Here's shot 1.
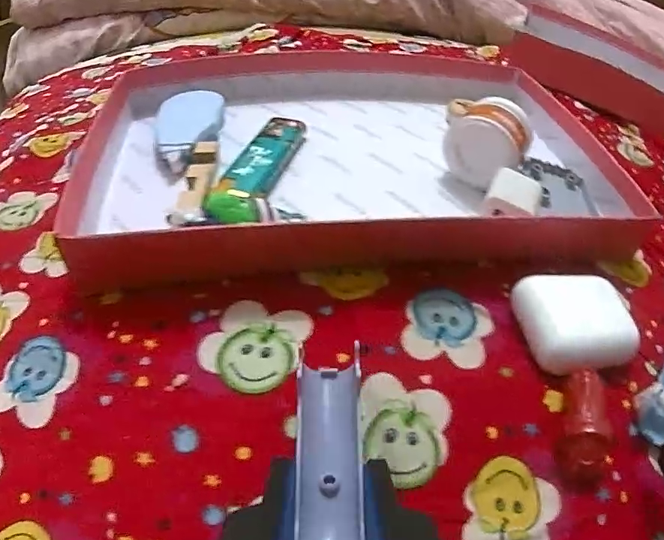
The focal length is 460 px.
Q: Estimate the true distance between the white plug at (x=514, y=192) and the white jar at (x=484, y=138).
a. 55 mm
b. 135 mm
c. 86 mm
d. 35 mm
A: d
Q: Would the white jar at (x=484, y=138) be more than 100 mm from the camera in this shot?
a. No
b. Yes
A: b
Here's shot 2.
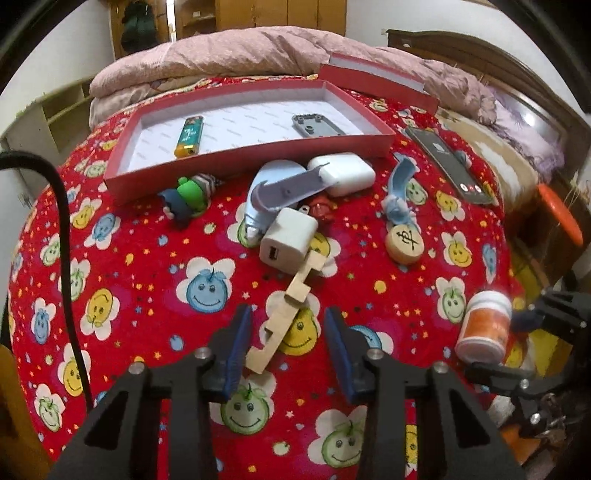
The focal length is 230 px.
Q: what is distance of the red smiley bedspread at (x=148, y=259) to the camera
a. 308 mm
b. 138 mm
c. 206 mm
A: b
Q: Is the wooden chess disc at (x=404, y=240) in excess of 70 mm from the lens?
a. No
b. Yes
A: b
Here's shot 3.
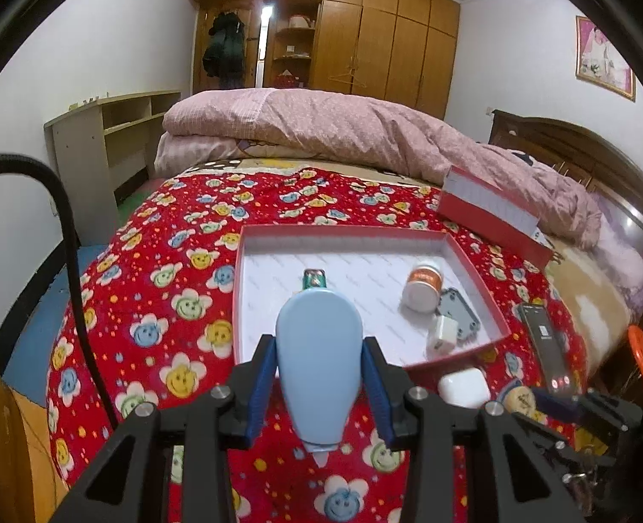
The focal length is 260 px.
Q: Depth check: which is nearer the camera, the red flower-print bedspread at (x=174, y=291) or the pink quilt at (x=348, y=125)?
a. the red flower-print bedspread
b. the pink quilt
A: a
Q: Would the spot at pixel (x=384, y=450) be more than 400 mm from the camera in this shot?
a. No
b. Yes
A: a
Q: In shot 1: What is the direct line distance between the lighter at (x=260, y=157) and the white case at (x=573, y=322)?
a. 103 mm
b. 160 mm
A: b
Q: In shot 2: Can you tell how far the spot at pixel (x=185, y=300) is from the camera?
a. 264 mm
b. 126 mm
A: b
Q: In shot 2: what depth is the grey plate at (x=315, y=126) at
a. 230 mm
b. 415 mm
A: a
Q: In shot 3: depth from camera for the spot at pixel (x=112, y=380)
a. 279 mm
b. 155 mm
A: b
